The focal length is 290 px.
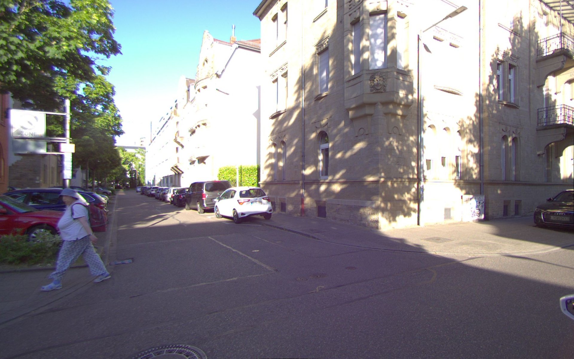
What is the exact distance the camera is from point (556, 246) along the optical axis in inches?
314

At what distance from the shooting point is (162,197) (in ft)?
104

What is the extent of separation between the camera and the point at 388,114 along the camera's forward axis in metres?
10.4

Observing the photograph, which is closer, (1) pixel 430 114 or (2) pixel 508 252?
(2) pixel 508 252

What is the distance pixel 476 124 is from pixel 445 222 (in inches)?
201

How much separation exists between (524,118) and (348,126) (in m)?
10.8

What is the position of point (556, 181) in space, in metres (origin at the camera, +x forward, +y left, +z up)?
(17.22, -15.62, 0.00)

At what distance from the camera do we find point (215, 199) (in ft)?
48.1

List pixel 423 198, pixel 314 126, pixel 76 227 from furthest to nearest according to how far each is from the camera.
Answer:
pixel 314 126 > pixel 423 198 > pixel 76 227

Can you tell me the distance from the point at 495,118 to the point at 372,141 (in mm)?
7600

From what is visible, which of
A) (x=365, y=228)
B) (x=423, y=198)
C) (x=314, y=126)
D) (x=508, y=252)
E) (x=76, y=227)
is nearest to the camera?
(x=76, y=227)

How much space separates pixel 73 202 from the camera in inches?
193

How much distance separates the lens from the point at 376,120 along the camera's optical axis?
1022 cm

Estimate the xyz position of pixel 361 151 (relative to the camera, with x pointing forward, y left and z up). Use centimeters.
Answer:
(1083, -267, 105)

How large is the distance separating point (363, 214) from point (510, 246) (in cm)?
432

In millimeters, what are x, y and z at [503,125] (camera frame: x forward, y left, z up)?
(14126, -10277, 2587)

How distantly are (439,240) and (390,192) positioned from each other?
2718 millimetres

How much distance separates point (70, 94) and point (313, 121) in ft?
42.9

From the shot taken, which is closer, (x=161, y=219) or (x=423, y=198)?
(x=423, y=198)

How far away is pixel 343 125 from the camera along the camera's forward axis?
38.5ft

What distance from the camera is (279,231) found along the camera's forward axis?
33.0ft

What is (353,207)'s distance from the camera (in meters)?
11.2

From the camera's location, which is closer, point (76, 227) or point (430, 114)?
point (76, 227)
